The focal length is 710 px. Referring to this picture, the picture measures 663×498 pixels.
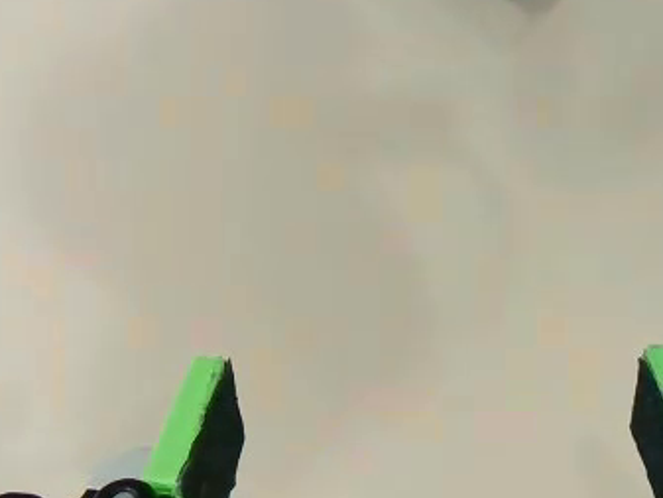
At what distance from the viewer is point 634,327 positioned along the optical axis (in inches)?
12.73

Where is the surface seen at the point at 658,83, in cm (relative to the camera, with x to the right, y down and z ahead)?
(15.3, -7.7, 30.6)

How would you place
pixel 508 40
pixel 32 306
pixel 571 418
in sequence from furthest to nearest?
pixel 32 306, pixel 571 418, pixel 508 40

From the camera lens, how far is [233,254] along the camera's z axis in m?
0.346

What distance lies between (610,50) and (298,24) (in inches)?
5.87

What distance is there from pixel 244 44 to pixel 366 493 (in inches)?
9.09

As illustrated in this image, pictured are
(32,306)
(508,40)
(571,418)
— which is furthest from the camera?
(32,306)

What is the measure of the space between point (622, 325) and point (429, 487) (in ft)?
0.414

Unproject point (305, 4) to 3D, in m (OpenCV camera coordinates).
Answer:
(-0.014, -0.114, 0.324)

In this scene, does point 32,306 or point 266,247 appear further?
point 32,306

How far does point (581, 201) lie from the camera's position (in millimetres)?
319

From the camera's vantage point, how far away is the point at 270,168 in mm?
337

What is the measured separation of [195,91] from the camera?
337 mm

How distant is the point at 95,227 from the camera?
35.4 cm

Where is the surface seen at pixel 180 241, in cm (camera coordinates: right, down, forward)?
(-7.5, -0.3, 34.9)

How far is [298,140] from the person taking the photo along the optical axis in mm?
334

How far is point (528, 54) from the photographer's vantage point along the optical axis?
0.313 metres

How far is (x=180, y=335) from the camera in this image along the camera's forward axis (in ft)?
1.167

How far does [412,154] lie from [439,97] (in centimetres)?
2.9

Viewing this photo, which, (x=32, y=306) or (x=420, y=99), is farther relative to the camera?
(x=32, y=306)

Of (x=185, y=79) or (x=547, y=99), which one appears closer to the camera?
(x=547, y=99)

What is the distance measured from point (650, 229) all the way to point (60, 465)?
1.117 ft

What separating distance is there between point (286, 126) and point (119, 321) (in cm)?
13.3
